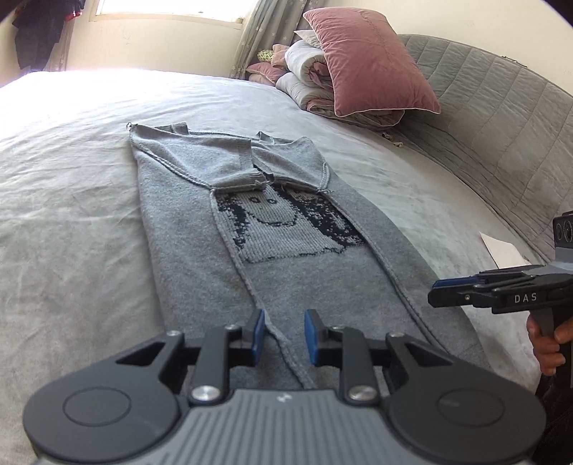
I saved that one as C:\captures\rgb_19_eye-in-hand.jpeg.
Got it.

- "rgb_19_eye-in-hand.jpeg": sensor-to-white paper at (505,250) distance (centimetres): 45.8
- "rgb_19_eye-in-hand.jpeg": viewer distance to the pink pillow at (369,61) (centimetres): 73.3
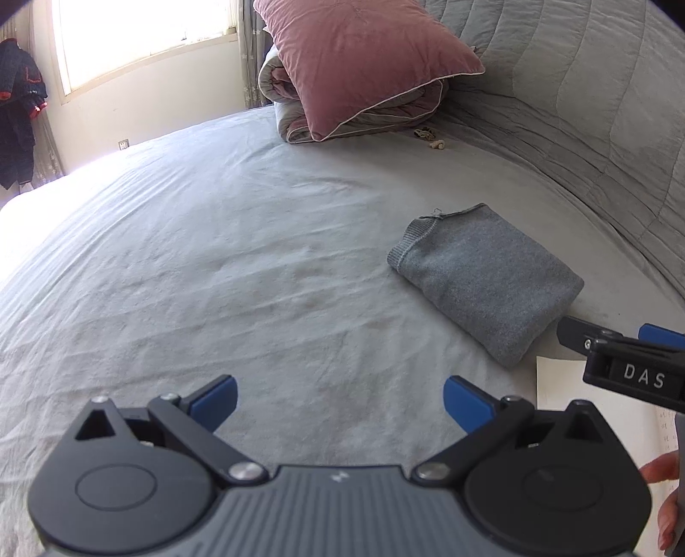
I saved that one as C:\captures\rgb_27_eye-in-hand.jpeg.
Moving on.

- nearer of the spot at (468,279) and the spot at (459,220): spot at (468,279)
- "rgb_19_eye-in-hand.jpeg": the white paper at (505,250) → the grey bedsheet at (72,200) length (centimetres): 76.5
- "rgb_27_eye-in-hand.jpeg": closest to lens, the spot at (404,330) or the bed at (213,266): spot at (404,330)
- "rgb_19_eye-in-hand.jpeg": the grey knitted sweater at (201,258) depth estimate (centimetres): 19.3
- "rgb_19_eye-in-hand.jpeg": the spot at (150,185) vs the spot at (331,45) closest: spot at (150,185)
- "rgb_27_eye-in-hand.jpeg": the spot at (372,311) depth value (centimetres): 34.2
